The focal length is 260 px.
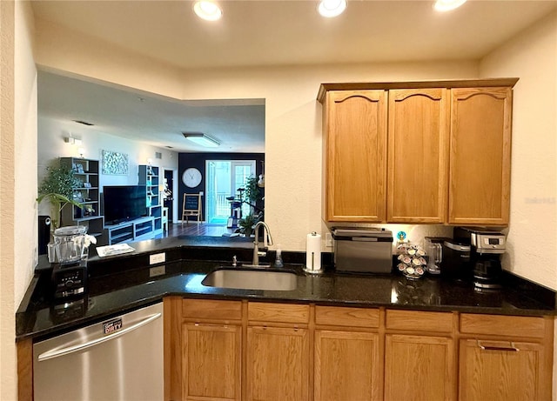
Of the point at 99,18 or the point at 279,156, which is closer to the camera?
the point at 99,18

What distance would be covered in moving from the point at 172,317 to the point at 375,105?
1953 millimetres

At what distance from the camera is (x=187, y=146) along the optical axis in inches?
295

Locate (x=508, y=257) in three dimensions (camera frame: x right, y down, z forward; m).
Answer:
(1.56, 0.38, 1.77)

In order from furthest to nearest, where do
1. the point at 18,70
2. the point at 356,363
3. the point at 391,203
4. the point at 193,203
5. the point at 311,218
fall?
the point at 193,203 > the point at 311,218 > the point at 391,203 > the point at 356,363 > the point at 18,70

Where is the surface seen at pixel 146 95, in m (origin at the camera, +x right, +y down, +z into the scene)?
(-1.12, -0.90, 2.23)

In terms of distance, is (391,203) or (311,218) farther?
(311,218)

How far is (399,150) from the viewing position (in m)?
1.84

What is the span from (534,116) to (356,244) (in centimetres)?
134

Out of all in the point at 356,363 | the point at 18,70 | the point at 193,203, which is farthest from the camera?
the point at 193,203

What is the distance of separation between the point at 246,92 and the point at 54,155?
4224 millimetres

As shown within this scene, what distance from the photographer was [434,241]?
78.7 inches

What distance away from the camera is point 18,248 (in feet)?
4.10

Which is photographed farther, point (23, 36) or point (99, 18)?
point (99, 18)

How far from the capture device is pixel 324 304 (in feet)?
5.17

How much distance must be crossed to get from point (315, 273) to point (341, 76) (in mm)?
1592

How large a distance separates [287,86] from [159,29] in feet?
3.27

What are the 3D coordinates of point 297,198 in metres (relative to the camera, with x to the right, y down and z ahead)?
(0.16, -0.01, 2.23)

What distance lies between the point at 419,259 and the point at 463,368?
2.27 ft

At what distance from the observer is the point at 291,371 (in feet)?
5.25

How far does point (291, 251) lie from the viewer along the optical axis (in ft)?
7.33

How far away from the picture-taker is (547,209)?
4.98 feet

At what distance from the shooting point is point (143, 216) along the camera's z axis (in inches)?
275
